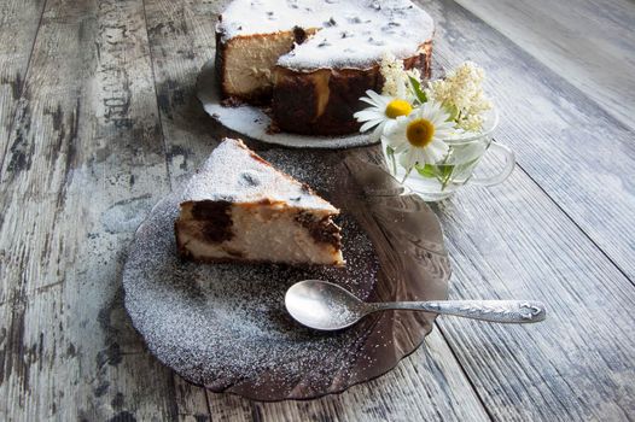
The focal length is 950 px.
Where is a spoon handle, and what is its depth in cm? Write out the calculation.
Pixel: (475, 309)
Opposite edges: (368, 304), (546, 312)
Apparent span = sqrt((546 - 368)^2 + (312 - 304)^2) = 178 px
Physical span ≈ 10.0 cm
Depth = focal length * physical span / apparent span = 950 * 10.0 / 178 = 53.4 cm
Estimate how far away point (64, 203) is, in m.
0.638
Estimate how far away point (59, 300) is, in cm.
55.9
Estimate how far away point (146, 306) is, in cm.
52.4
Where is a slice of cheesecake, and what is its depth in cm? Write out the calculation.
Pixel: (254, 214)
Opposite edges: (182, 194), (341, 238)
Apparent span = sqrt((341 - 182)^2 + (238 - 194)^2) = 165 px
Physical span ≈ 9.9 cm
Depth = focal length * physical span / apparent span = 950 * 9.9 / 165 = 57.0 cm
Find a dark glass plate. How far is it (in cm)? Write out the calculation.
Pixel: (251, 297)
Opposite edges: (143, 335), (442, 244)
Apparent span = sqrt((442 - 143)^2 + (335 - 244)^2) = 313 px
Physical span ≈ 17.7 cm
Depth = focal length * physical span / apparent span = 950 * 17.7 / 313 = 53.7 cm
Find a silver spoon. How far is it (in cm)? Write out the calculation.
Pixel: (350, 309)
Opposite edges: (285, 304), (546, 311)
Apparent span = sqrt((546 - 285)^2 + (311 - 304)^2) = 261 px
Physical span ≈ 14.7 cm
Depth = focal length * physical span / apparent span = 950 * 14.7 / 261 = 53.5 cm
